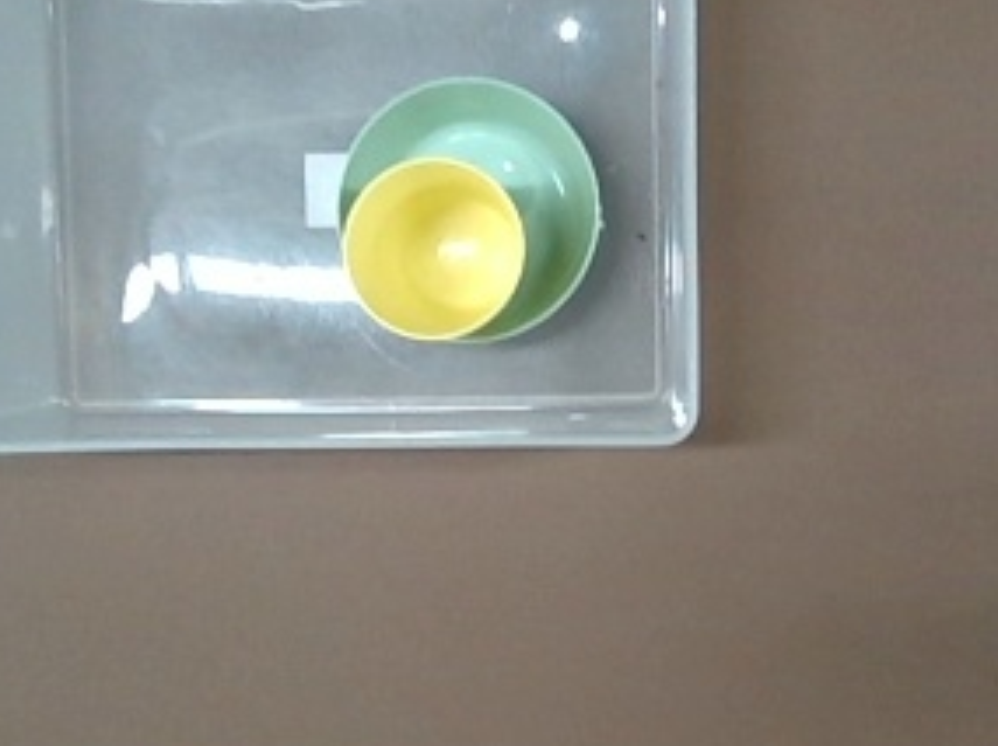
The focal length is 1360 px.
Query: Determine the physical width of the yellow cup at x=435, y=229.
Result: approximately 7.7 centimeters
